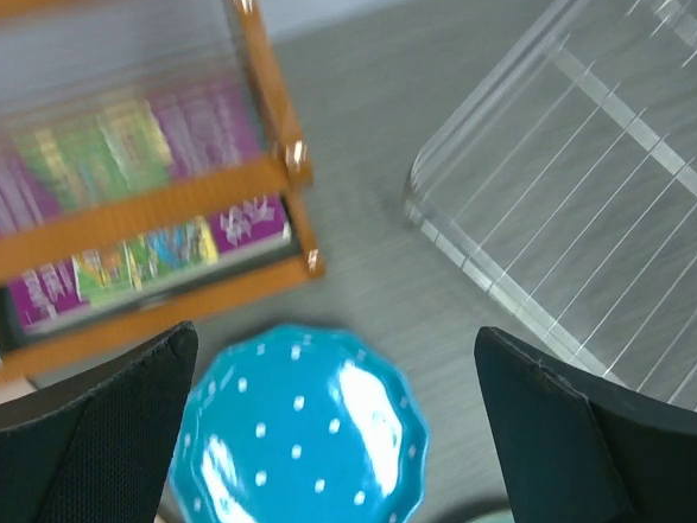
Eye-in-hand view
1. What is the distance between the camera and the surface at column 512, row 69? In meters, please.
0.412 meters
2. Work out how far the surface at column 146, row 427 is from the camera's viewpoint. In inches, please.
4.2 inches
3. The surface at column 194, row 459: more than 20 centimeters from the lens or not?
yes
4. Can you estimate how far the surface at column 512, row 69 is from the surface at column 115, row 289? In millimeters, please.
373 millimeters
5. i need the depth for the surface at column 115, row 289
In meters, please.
0.329 meters
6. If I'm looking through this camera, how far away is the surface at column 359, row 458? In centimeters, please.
36.7 centimeters
